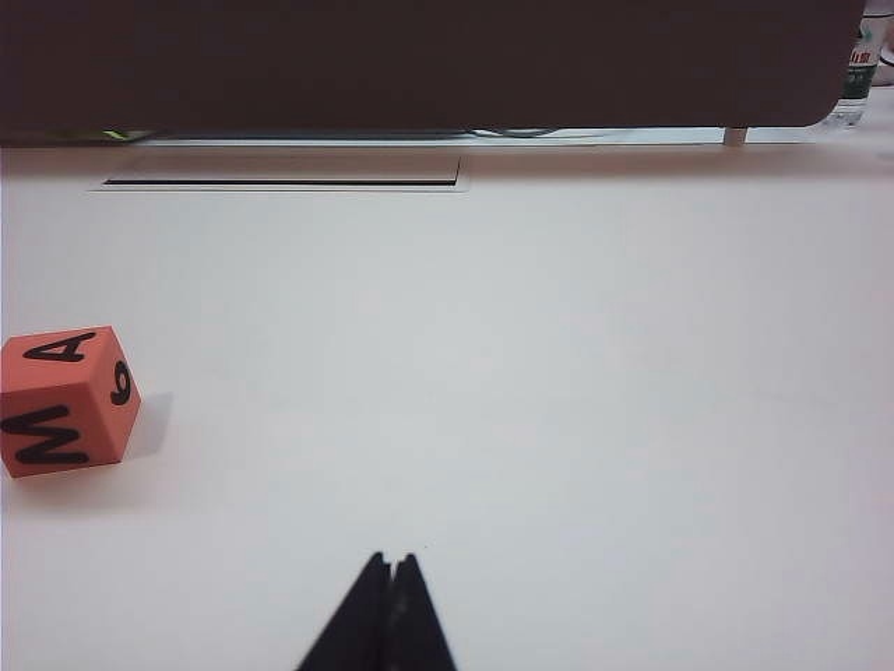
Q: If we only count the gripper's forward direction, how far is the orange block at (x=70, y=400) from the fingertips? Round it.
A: About 16 centimeters
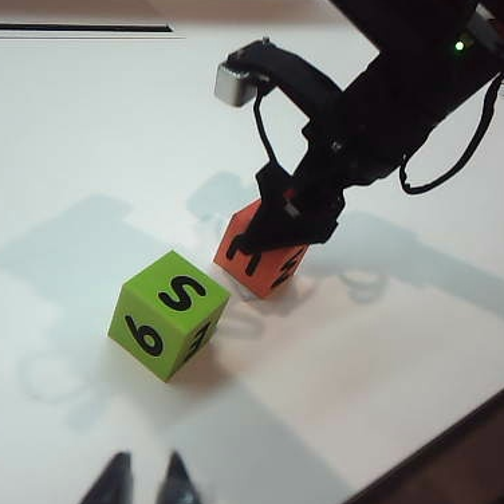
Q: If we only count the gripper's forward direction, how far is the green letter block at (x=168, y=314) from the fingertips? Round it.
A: About 22 centimeters
